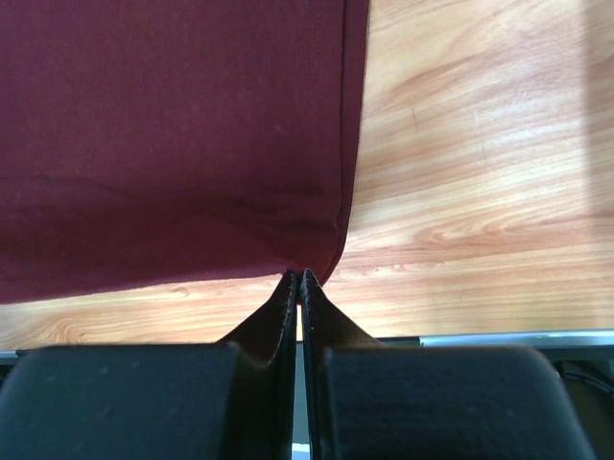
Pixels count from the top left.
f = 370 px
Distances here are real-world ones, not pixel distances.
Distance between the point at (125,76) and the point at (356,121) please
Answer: I'd say 13.8 cm.
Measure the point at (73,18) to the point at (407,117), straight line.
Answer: ~19.7 cm
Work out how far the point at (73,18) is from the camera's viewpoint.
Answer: 21.1 cm.
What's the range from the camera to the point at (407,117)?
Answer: Looks like 19.7 cm.
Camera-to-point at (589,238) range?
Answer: The depth is 19.4 cm.
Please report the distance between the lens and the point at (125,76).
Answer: Somewhere near 21.7 cm.
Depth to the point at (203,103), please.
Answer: I'd say 21.3 cm.
